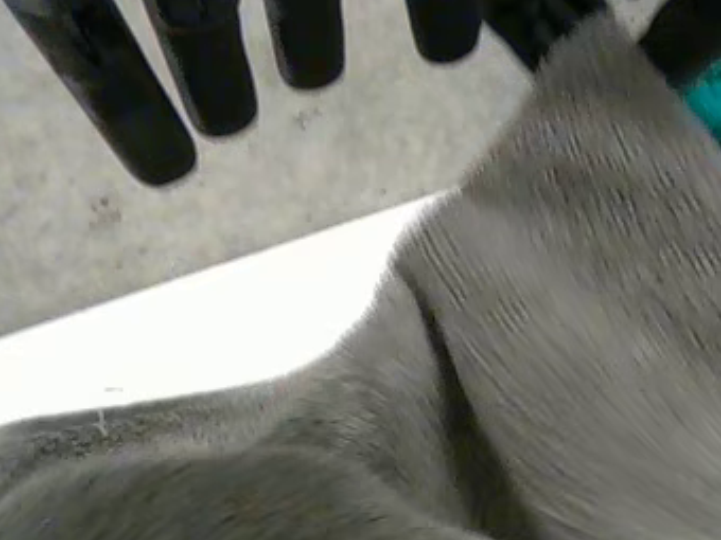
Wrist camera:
In this photo, of point [37, 354] and point [145, 261], the more distant one is point [145, 261].
In this photo, of point [448, 136] and point [49, 299], the more distant one is point [448, 136].
In this photo, of point [213, 274] and point [484, 104], the more distant one is point [484, 104].
Point [247, 142] has a depth from the camera of 77.5 cm.
The segment joining point [49, 299] and point [448, 136] has a length of 44.8 cm.
